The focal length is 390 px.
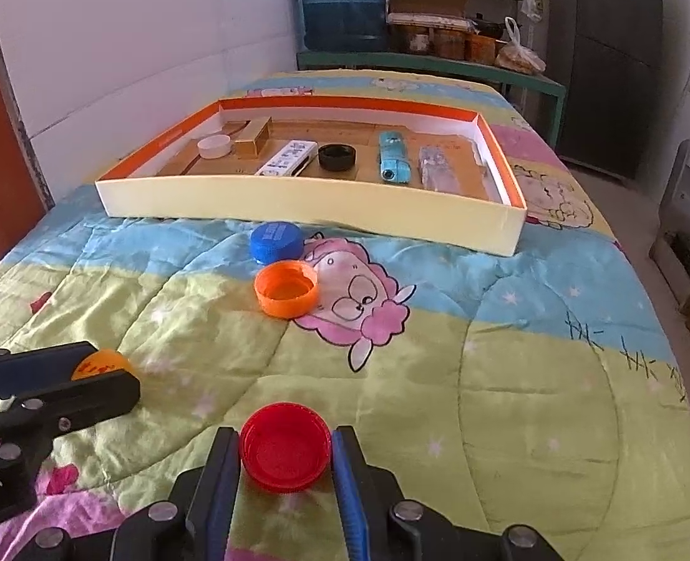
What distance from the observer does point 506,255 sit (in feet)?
0.73

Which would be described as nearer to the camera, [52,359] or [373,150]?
[52,359]

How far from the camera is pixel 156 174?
1.025ft

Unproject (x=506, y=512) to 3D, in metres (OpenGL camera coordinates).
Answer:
(0.061, -0.078, -0.109)

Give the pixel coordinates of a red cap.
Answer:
[284, 454]

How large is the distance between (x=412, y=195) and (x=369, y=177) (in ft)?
0.29

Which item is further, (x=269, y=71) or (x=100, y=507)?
(x=269, y=71)

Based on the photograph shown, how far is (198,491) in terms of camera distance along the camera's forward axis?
0.241 ft

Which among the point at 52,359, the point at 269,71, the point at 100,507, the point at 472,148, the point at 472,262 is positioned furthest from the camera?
the point at 269,71

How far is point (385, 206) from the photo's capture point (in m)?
0.22

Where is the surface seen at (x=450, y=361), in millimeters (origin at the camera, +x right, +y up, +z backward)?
(47, -34, -161)

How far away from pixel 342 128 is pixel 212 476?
37.9 cm

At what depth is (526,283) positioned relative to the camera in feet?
0.67

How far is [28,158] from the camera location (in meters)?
0.26

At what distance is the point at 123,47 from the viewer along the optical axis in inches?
13.72

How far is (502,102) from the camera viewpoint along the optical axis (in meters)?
0.61

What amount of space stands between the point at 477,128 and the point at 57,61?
0.44 m

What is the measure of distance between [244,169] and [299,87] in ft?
1.30
